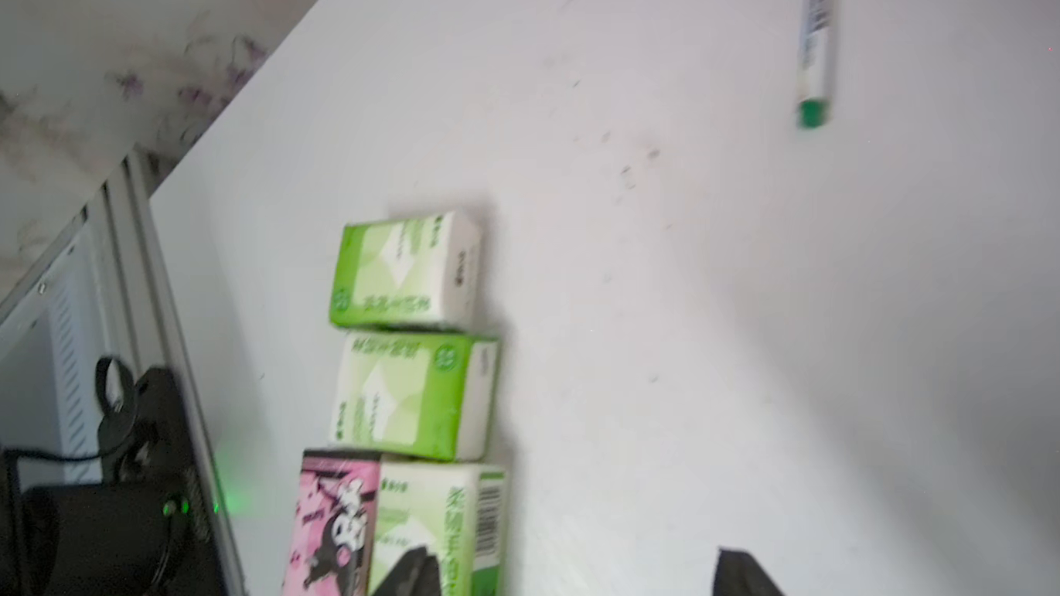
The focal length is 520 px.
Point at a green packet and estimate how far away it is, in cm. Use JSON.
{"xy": [414, 390], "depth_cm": 23.4}
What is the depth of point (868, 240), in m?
0.198
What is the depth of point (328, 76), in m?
0.364
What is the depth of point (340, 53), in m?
0.366
